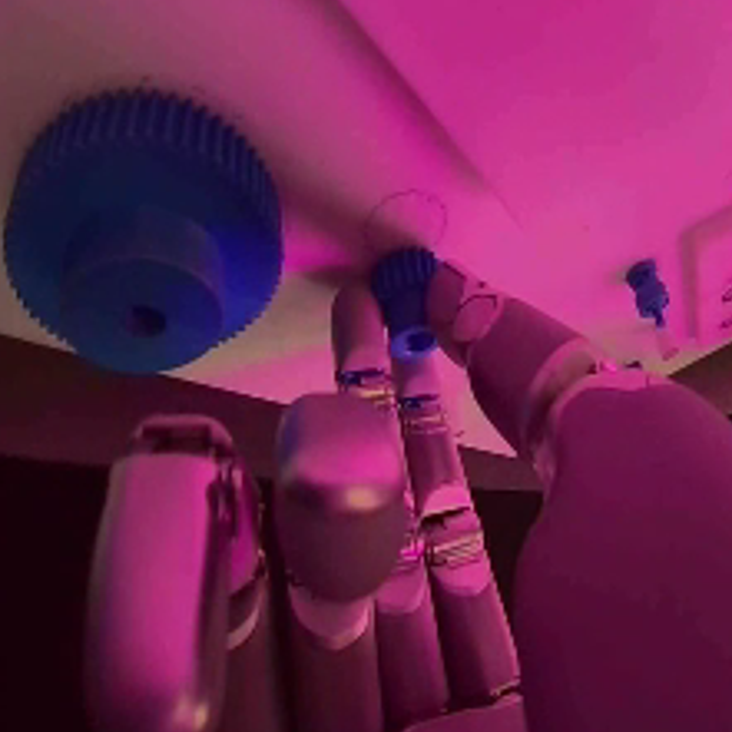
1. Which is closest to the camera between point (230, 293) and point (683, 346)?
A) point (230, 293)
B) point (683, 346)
A
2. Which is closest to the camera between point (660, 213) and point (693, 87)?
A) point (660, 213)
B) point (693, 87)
B
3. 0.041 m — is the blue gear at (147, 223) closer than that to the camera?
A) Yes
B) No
B
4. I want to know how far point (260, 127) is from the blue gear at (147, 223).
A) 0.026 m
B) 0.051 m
A
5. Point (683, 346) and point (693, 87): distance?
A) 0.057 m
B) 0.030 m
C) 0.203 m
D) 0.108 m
C
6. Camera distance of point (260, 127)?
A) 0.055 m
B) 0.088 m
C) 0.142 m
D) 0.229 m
B
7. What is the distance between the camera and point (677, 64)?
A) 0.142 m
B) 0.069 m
B
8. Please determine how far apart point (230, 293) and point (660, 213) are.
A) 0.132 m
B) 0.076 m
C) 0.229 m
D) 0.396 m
A
